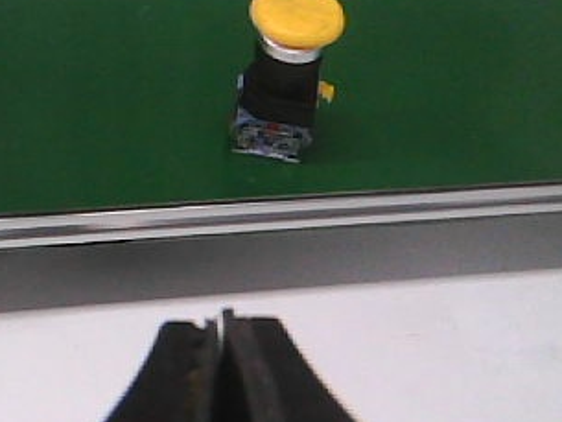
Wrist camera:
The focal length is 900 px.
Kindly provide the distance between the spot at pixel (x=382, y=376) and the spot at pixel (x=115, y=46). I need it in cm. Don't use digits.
twenty centimetres
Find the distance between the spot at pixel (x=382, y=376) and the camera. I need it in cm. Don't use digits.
forty-two centimetres
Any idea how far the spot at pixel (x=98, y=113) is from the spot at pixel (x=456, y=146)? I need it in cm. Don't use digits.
sixteen centimetres
